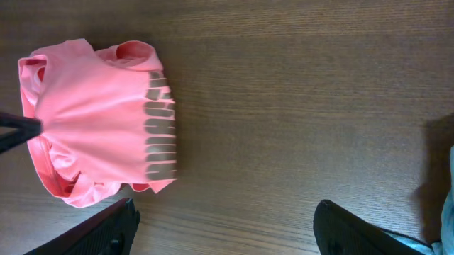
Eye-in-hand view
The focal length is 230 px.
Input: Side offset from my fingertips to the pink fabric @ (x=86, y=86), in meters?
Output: Roughly 0.151m left.
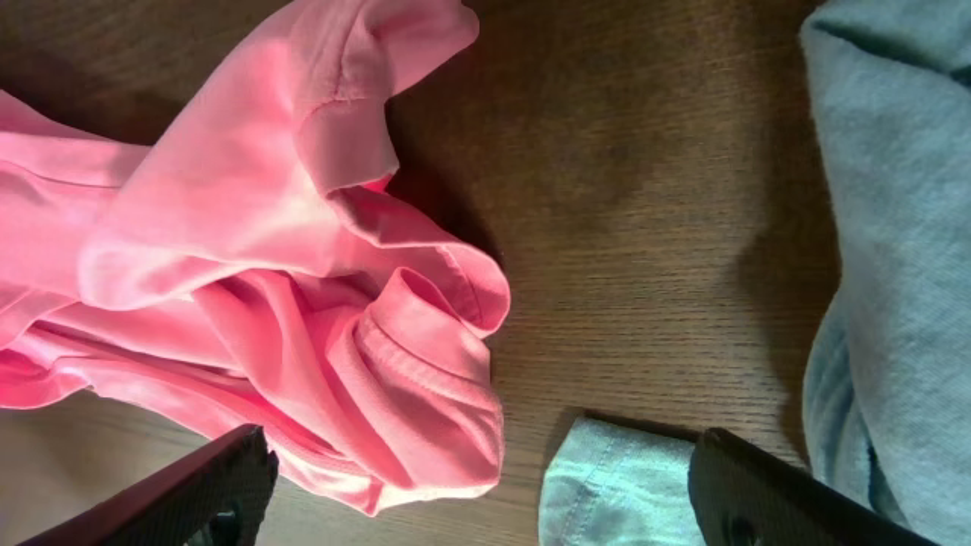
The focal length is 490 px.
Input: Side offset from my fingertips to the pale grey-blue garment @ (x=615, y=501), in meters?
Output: Roughly 0.046m right.
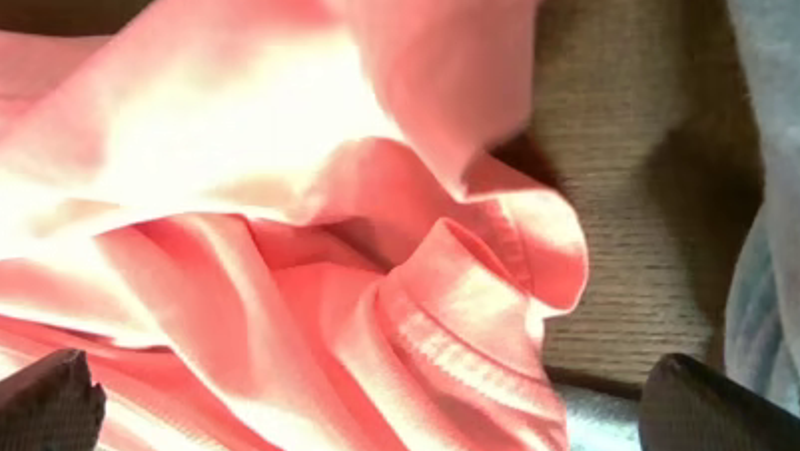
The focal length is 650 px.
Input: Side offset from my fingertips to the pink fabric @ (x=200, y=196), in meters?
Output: Roughly 0.041m left.
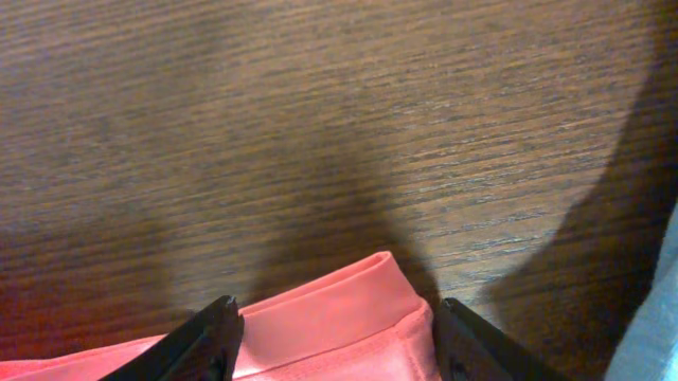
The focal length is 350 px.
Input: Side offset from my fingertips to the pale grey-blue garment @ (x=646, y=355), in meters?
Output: Roughly 0.068m right.
